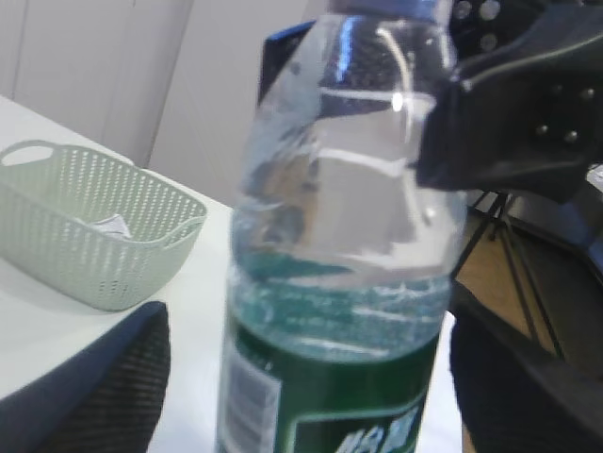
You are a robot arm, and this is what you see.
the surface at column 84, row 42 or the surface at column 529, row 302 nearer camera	surface at column 84, row 42
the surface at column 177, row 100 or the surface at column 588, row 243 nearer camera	surface at column 177, row 100
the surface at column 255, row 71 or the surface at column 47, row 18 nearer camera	surface at column 47, row 18
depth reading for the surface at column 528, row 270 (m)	3.2
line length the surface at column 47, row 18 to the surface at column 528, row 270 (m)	3.1
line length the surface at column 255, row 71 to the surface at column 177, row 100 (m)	0.4
